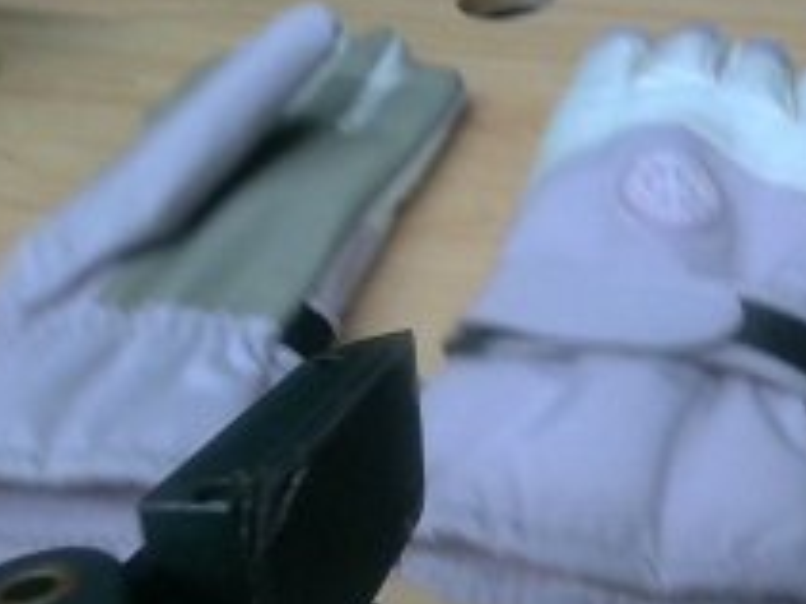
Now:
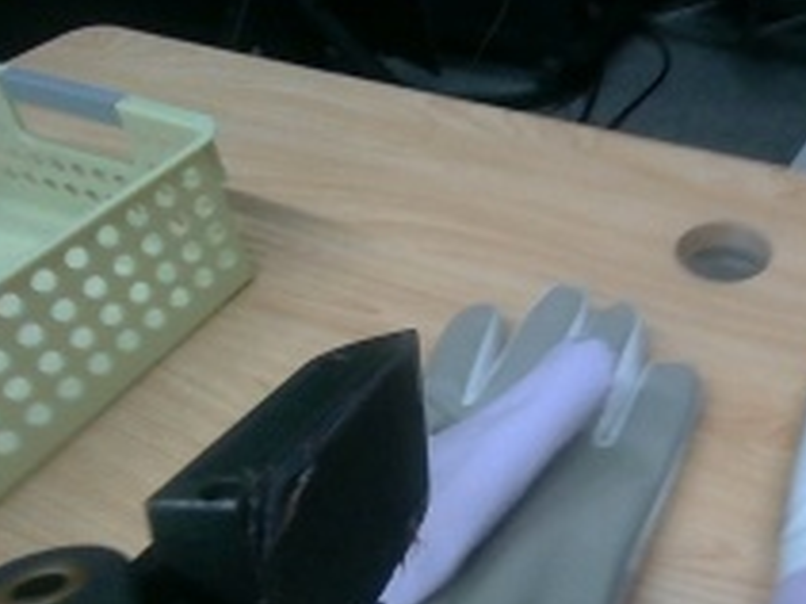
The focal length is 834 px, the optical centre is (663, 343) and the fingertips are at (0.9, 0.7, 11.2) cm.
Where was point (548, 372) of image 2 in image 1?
[263, 36]
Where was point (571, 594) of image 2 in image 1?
[294, 237]
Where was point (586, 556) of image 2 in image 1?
[315, 207]
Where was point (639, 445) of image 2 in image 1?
[388, 126]
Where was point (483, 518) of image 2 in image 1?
[190, 170]
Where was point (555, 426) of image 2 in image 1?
[267, 75]
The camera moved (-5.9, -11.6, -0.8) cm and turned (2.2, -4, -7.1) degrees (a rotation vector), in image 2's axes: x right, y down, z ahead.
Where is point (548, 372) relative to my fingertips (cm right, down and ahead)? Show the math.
Same point in image 1: (263, 36)
Lens distortion: small
Corrected for the turn = (263, 36) rotated by (-2.2, 4, 7.1) degrees = (374, 39)
Disparity in y = 39 - 372 = -333 px
Pixels from centre = 39 - 343 = -304 px
Depth = (focal length * move down - pixels from centre * move ahead) / disparity = (834 * (-11.6) - (-304) * (-0.8)) / (-333) = (-9674.4 - 243.2) / (-333) = -9917.6 / (-333) = 29.8 cm
Right of the camera = (x - centre x) * depth / focal length = (548 - 663) * 29.8 / 834 = -4.1 cm
Down from the camera = (y - centre y) * depth / focal length = (372 - 343) * 29.8 / 834 = 1.0 cm
From the fingertips = (right, down, depth) - fingertips = (-4.1, 1.0, 29.8) - (0.9, 0.7, 11.2) = (-5.0, 0.3, 18.6) cm
Would closing now pinch that exact spot? no
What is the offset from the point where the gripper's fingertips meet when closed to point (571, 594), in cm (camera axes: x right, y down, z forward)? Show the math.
Same point in image 1: (294, 237)
Lens distortion: small
Corrected for the turn = (294, 237) rotated by (-2.2, 4, 7.1) degrees = (376, 232)
Disparity in y = 232 - 594 = -362 px
Pixels from centre = 232 - 343 = -111 px
Depth = (focal length * move down - pixels from centre * move ahead) / disparity = (834 * (-11.6) - (-111) * (-0.8)) / (-362) = (-9674.4 - 88.8) / (-362) = -9763.2 / (-362) = 27.0 cm
Right of the camera = (x - centre x) * depth / focal length = (571 - 663) * 27.0 / 834 = -3.0 cm
Down from the camera = (y - centre y) * depth / focal length = (594 - 343) * 27.0 / 834 = 8.1 cm
From the fingertips = (right, down, depth) - fingertips = (-3.0, 8.1, 27.0) - (0.9, 0.7, 11.2) = (-3.9, 7.4, 15.8) cm
Would closing now pinch that exact spot? no
